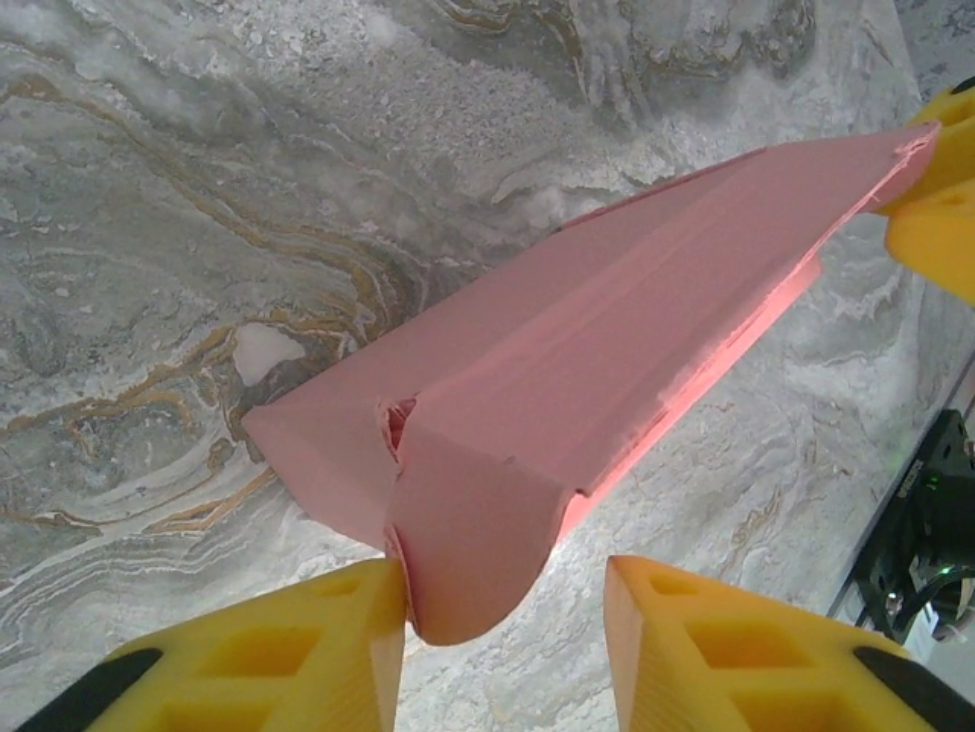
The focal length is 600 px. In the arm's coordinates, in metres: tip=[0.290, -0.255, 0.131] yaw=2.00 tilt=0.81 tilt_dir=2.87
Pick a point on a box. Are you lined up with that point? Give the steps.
Box: pixel (610, 336)
Where the gripper would land if lowered vertically: (302, 522)
Gap right in the picture ~ 0.014 m
Gap up in the picture ~ 0.040 m
Picture right, in the arm's axes = (cos(yaw), sin(yaw)) = (cos(2.00), sin(2.00)) = (-0.416, 0.909)
Picture up, in the arm's axes = (-sin(yaw), cos(yaw)) = (-0.909, -0.416)
Move = gap right * picture right + gap up * picture up = 0.014 * (-0.416, 0.909) + 0.040 * (-0.909, -0.416) = (-0.042, -0.004) m
Goal = tip + move = (0.290, -0.255) + (-0.042, -0.004) = (0.248, -0.259) m
Length of the move = sqrt((-0.042)**2 + (-0.004)**2) = 0.042 m
Lined up (within 0.02 m)? 0.042 >= 0.02, so no
